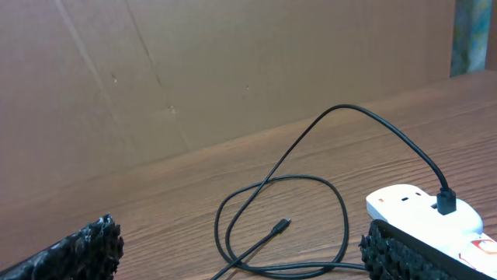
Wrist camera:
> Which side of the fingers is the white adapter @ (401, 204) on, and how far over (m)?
0.175 meters right
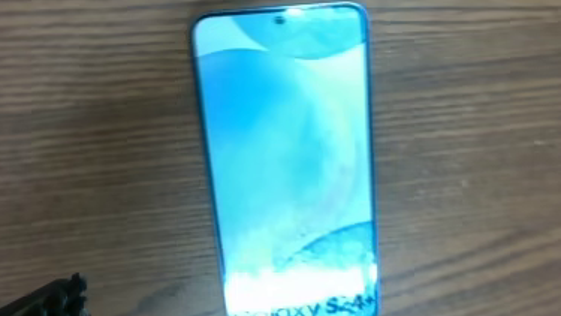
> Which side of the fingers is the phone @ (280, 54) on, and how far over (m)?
0.016 meters left
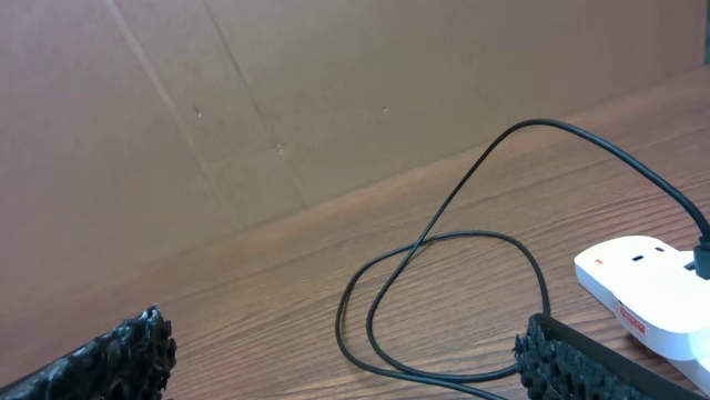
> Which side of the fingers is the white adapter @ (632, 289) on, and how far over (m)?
0.176 meters right
